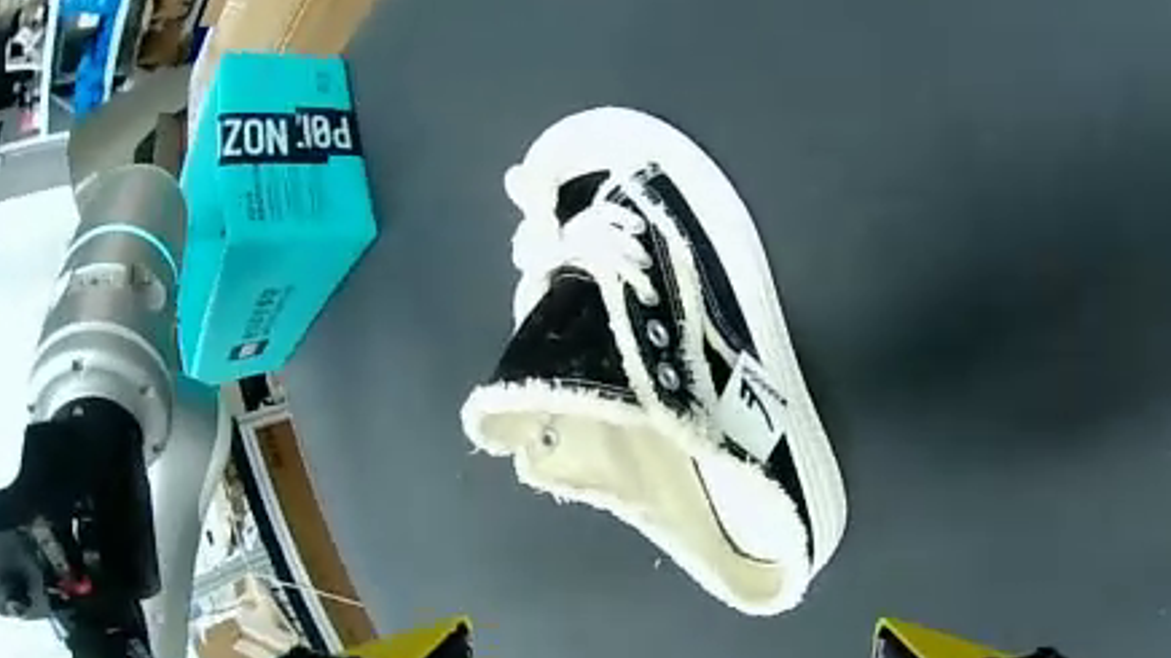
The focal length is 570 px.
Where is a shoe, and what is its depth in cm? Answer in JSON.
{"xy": [656, 358], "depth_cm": 20.3}
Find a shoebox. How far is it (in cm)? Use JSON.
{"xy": [283, 210], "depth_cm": 36.2}
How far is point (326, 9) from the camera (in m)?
0.580
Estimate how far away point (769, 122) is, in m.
0.243
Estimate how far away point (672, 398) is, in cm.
19.9
